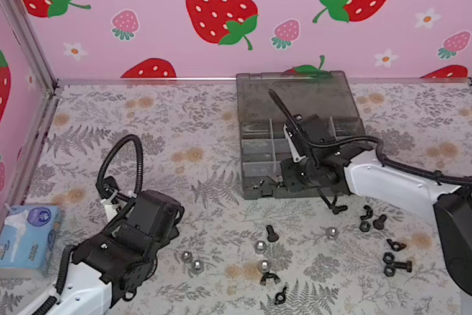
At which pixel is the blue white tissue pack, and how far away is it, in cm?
(23, 244), 86.7 cm
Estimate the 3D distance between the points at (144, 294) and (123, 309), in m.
0.045
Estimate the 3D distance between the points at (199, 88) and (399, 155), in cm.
53.7
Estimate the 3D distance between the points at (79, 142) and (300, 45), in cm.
61.3
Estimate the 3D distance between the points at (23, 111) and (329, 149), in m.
0.845
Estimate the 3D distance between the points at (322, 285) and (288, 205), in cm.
18.3
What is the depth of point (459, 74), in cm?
127.8
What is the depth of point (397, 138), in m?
1.115
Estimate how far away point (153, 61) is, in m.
1.230
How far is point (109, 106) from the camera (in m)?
1.186
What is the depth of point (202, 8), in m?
1.107
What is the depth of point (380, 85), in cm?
123.8
